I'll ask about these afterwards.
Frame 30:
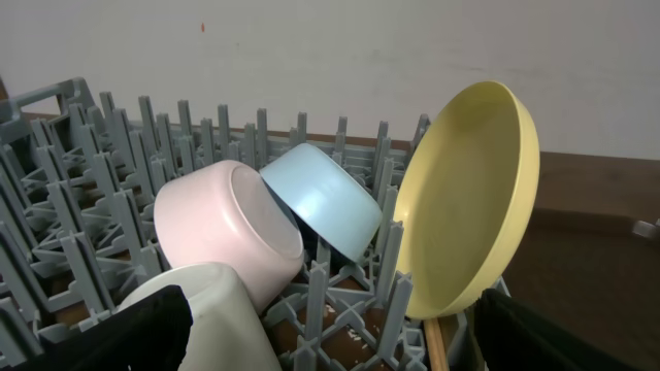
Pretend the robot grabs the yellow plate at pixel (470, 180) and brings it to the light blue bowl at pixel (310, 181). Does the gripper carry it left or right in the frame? Left.
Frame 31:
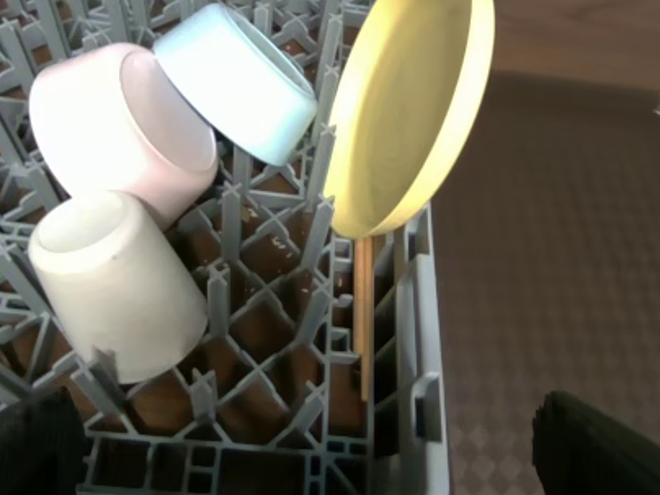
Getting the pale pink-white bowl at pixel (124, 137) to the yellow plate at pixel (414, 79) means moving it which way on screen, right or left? Right.
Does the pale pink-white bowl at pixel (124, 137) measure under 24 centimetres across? Yes.
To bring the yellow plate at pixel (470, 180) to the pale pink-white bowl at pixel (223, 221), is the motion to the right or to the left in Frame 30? Left.
